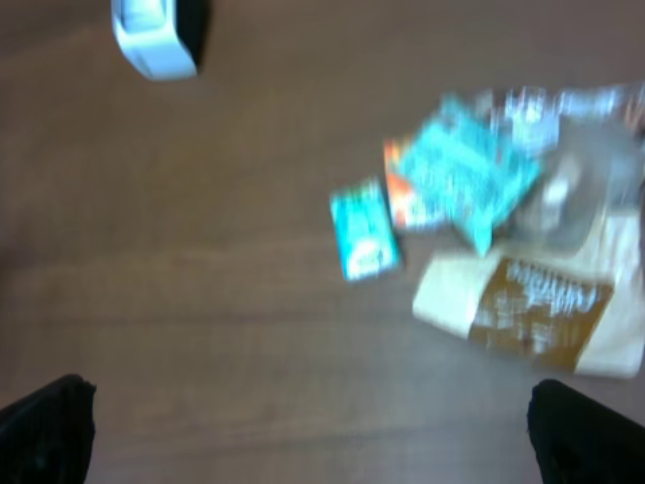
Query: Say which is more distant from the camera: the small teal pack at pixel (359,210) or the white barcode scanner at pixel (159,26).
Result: The white barcode scanner is deeper.
